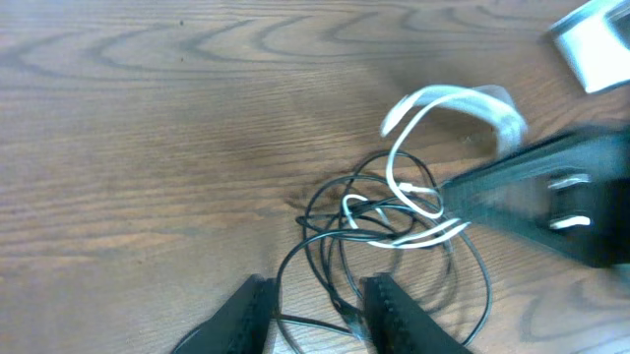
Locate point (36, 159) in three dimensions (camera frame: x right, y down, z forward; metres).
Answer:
(-0.301, -0.019, 0.339)

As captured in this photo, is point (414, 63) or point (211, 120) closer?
point (211, 120)

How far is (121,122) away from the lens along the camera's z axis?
0.370m

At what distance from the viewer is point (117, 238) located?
0.329 meters

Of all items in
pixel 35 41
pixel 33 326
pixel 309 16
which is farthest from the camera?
pixel 309 16

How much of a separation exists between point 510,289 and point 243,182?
0.357m

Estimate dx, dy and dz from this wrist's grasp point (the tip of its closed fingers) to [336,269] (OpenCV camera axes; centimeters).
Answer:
(2.2, 7.2, 26.9)

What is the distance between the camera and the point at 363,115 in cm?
44.1

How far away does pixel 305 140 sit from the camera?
0.411 m

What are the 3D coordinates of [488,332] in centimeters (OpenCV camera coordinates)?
(20.3, 18.5, 37.6)

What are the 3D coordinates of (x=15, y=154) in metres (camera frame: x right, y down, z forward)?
(-0.321, -0.024, 0.336)

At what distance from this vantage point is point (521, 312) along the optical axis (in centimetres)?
39.3

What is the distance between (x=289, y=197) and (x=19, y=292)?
275 mm

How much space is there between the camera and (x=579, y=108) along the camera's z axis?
0.532m

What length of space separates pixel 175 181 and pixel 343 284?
22.2 cm

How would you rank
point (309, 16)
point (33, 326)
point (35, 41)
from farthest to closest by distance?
point (309, 16), point (35, 41), point (33, 326)

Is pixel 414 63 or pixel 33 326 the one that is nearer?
pixel 33 326

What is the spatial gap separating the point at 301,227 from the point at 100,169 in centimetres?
23.1

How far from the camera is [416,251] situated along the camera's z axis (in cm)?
39.2

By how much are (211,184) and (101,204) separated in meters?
0.113

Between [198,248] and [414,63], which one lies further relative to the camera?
[414,63]

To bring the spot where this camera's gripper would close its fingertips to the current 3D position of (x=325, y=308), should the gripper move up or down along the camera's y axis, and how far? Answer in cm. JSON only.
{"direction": "down", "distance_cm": 10.9}

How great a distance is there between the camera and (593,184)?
0.148m

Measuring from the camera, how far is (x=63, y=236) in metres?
0.320

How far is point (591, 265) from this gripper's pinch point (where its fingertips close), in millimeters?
147

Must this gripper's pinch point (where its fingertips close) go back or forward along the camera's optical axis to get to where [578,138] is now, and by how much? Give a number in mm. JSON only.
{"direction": "forward", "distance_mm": 64}

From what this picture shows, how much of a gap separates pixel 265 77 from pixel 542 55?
49.3 cm
